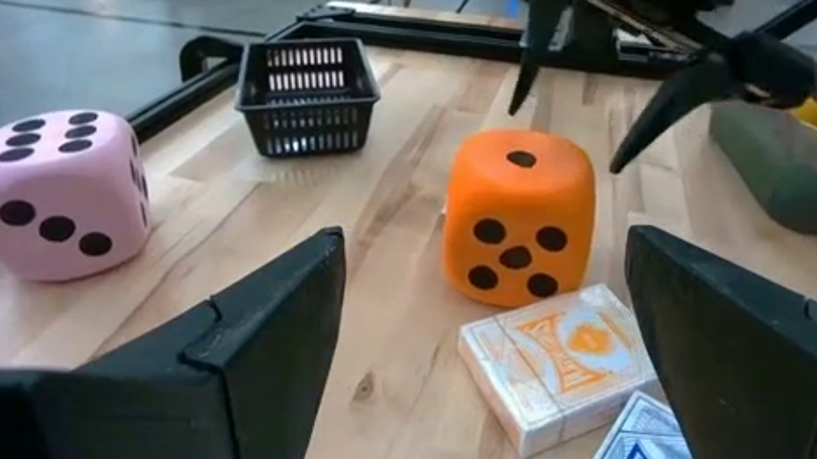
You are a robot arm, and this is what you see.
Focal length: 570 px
How big a vertical shift, in the gripper's own frame, aims the gripper at the orange-white card pack? Answer in cm. Format: JSON Use signs: + is down. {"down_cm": 13.5}
what's the side-to-side gap from the fingers to the orange-white card pack
Answer in cm. Format: JSON Use signs: + is left. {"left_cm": -4.7}
is the pink die on the gripper's right side
Format: JSON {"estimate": false}
how far do the fingers have to go forward to get to the orange-white card pack
Answer in cm. Format: JSON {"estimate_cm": 13.0}
